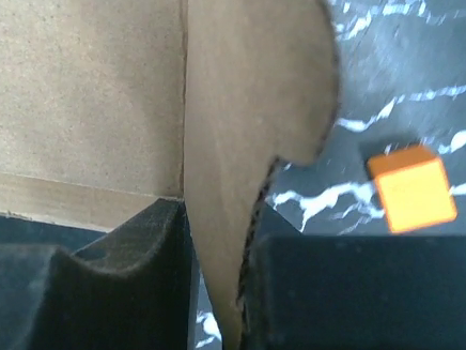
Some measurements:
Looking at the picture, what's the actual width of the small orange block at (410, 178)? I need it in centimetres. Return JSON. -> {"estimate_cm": 2.9}
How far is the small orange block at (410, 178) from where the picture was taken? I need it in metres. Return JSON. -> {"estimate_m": 0.182}
